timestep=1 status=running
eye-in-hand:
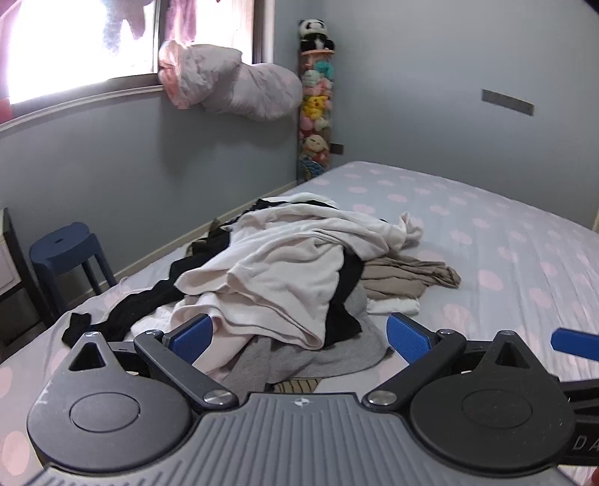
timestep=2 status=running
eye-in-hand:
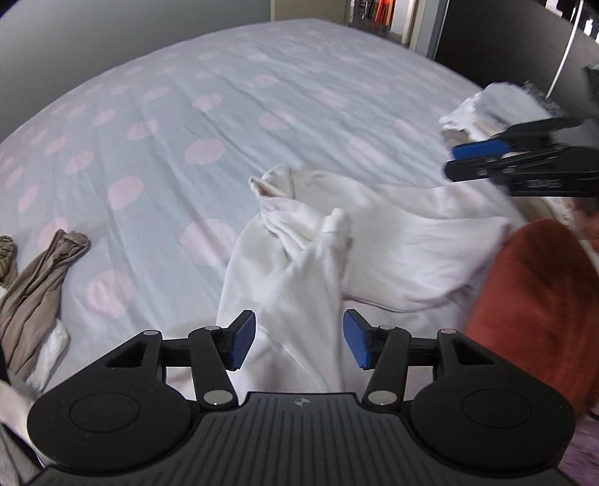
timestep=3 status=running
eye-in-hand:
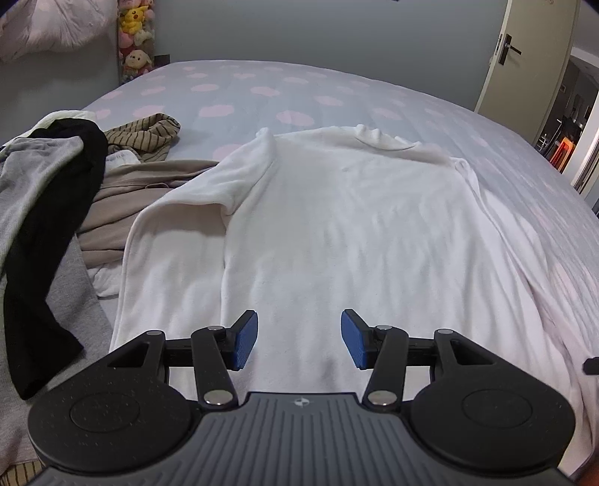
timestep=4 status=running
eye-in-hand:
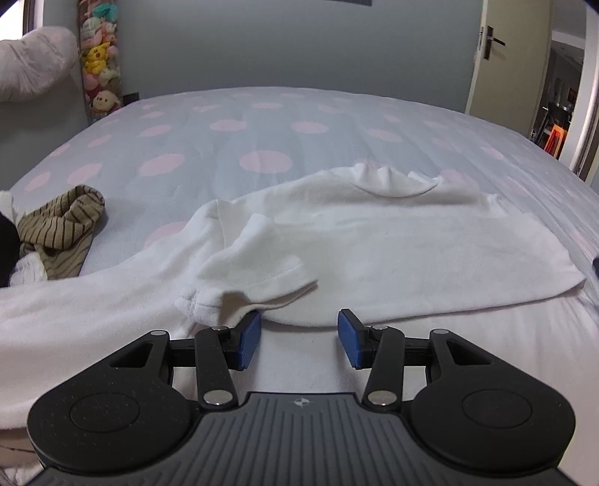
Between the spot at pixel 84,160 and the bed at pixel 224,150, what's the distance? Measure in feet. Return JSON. {"answer_ft": 1.0}
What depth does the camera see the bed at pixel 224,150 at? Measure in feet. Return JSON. {"answer_ft": 1.2}
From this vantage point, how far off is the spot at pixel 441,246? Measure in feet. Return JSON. {"answer_ft": 0.8}
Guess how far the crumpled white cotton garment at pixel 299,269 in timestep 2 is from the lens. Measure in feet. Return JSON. {"answer_ft": 0.9}
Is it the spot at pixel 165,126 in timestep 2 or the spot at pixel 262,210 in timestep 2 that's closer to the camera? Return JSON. {"answer": "spot at pixel 262,210 in timestep 2"}
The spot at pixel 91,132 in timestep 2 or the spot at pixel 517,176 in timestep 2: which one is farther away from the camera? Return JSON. {"answer": "spot at pixel 91,132 in timestep 2"}
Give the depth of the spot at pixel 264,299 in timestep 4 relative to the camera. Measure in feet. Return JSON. {"answer_ft": 0.6}
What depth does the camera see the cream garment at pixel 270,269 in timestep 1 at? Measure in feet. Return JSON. {"answer_ft": 1.2}
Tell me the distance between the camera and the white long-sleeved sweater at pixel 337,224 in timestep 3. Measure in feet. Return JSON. {"answer_ft": 0.9}
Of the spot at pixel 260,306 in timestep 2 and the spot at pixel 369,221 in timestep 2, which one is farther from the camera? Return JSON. {"answer": "spot at pixel 369,221 in timestep 2"}
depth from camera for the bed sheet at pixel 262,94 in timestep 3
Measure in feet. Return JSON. {"answer_ft": 1.8}
